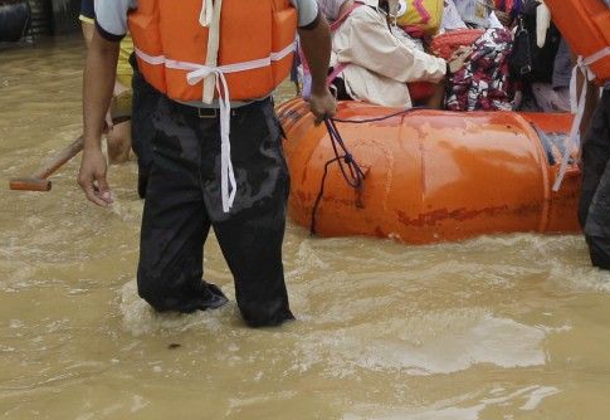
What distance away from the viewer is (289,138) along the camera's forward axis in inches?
208

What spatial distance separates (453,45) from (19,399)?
4.07 metres

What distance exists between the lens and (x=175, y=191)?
334 cm

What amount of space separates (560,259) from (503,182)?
520 millimetres

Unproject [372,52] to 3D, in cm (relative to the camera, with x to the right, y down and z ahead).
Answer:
(35, -81, 548)

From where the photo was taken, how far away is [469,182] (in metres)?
4.84

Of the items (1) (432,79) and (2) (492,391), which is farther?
(1) (432,79)

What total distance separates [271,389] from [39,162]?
4248mm

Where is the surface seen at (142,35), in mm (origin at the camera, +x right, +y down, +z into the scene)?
(-484, -522, 3212)

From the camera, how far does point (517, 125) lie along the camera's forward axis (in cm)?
504

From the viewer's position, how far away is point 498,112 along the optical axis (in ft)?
17.1

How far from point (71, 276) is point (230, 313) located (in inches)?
42.5

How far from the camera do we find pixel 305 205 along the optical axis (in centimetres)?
504

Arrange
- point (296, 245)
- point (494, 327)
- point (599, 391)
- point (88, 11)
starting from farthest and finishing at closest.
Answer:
point (88, 11), point (296, 245), point (494, 327), point (599, 391)

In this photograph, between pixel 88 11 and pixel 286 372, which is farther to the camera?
pixel 88 11

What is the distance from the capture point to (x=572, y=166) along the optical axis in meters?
4.84

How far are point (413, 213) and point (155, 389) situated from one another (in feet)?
6.52

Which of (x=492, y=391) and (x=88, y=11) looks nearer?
(x=492, y=391)

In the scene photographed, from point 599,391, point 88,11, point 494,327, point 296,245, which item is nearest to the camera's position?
point 599,391

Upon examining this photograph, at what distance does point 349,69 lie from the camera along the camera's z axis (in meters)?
5.57

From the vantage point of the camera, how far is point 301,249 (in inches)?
191

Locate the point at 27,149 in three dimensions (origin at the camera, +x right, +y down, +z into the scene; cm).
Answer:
(-190, -42, 743)

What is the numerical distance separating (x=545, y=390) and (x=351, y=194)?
198 centimetres
